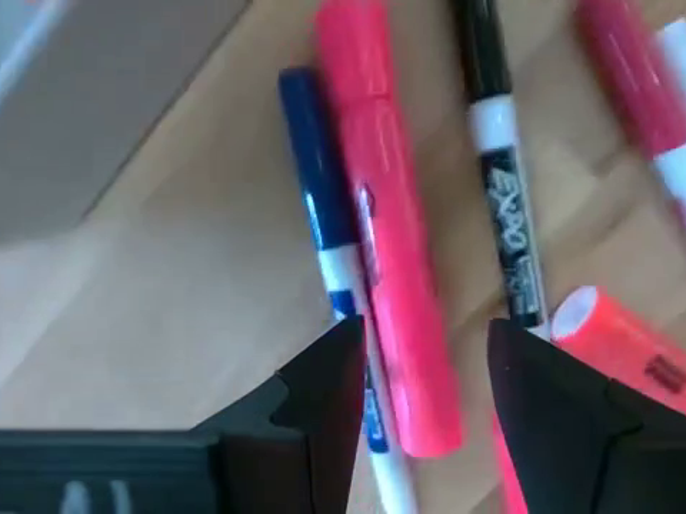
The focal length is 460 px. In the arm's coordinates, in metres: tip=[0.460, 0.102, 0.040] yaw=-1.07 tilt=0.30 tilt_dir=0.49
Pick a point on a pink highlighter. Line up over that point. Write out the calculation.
Pink highlighter: pixel (390, 244)
Going straight down, the gripper lands at: (432, 333)
Error right in the image: about -0.010 m
Error up in the image: about 0.023 m
Image right, in the arm's axes = (cos(yaw), sin(yaw)) = (cos(-1.07), sin(-1.07)) = (0.480, -0.877)
Image up, in the arm's axes = (-sin(yaw), cos(yaw)) = (0.877, 0.480)
Move = error right * image right + error up * image up = -0.010 * (0.480, -0.877) + 0.023 * (0.877, 0.480) = (0.015, 0.020) m
Goal = tip + move = (0.460, 0.102) + (0.015, 0.020) = (0.475, 0.122) m
Length of the move = sqrt(0.015^2 + 0.020^2) = 0.025 m
Lined up before moving (within 0.02 m)? 0.025 >= 0.02, so no
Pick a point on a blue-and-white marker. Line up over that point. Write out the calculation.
Blue-and-white marker: pixel (319, 186)
Going straight down, the gripper lands at: (432, 333)
Error right in the image: about -0.029 m
Error up in the image: about 0.037 m
Image right, in the arm's axes = (cos(yaw), sin(yaw)) = (cos(-1.07), sin(-1.07)) = (0.480, -0.877)
Image up, in the arm's axes = (-sin(yaw), cos(yaw)) = (0.877, 0.480)
Move = error right * image right + error up * image up = -0.029 * (0.480, -0.877) + 0.037 * (0.877, 0.480) = (0.019, 0.043) m
Goal = tip + move = (0.460, 0.102) + (0.019, 0.043) = (0.479, 0.145) m
Length of the move = sqrt(0.019^2 + 0.043^2) = 0.047 m
Lined up before moving (within 0.02 m)? 0.047 >= 0.02, so no
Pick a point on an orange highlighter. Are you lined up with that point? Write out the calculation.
Orange highlighter: pixel (648, 356)
Going straight down, the gripper lands at: (432, 333)
Error right in the image: about 0.055 m
Error up in the image: about -0.006 m
Image right, in the arm's axes = (cos(yaw), sin(yaw)) = (cos(-1.07), sin(-1.07)) = (0.480, -0.877)
Image up, in the arm's axes = (-sin(yaw), cos(yaw)) = (0.877, 0.480)
Move = error right * image right + error up * image up = 0.055 * (0.480, -0.877) + (-0.006) * (0.877, 0.480) = (0.021, -0.051) m
Goal = tip + move = (0.460, 0.102) + (0.021, -0.051) = (0.481, 0.051) m
Length of the move = sqrt(0.021^2 + (-0.051)^2) = 0.055 m
Lined up (within 0.02 m)? 0.055 >= 0.02, so no
